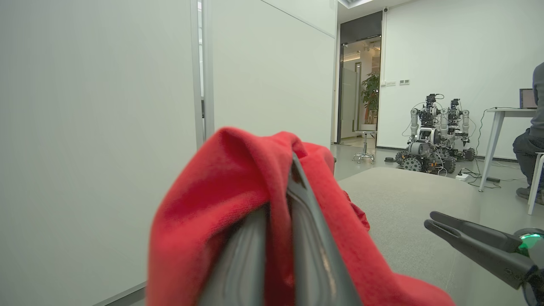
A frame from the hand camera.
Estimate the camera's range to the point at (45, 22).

Its depth is about 0.484 metres.

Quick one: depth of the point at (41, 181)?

Roughly 0.516 metres.

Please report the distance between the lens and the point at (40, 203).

I'd estimate 0.518 metres.

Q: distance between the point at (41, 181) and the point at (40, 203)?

About 0.061 metres apart.

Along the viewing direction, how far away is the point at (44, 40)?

Roughly 0.487 metres.

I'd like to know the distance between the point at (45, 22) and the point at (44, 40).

They're about 0.045 metres apart.

